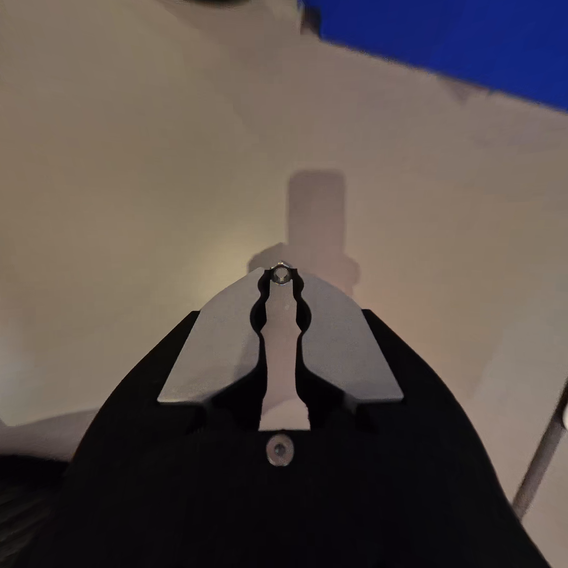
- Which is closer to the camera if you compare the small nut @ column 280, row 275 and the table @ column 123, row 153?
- the small nut
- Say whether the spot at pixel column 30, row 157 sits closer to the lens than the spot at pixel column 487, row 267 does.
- yes
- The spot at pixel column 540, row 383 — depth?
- 25.4 centimetres
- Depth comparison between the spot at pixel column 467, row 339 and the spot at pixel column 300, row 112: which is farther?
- the spot at pixel column 467, row 339
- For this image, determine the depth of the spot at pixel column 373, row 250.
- 22.0 centimetres
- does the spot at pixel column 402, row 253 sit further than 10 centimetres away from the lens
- yes
